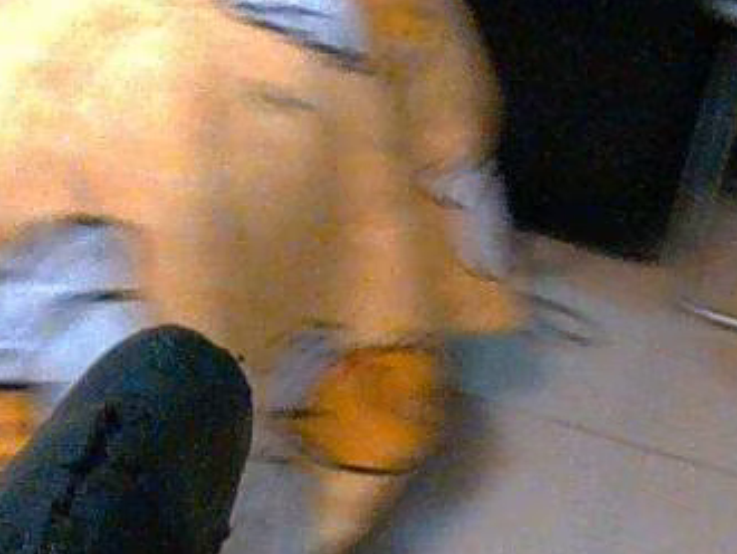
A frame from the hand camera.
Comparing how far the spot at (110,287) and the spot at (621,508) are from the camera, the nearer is the spot at (110,287).
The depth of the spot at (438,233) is 81 centimetres.
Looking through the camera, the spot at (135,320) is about 49 centimetres away.
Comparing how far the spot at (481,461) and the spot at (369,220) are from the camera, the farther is the spot at (481,461).
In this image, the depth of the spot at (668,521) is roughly 91 centimetres.
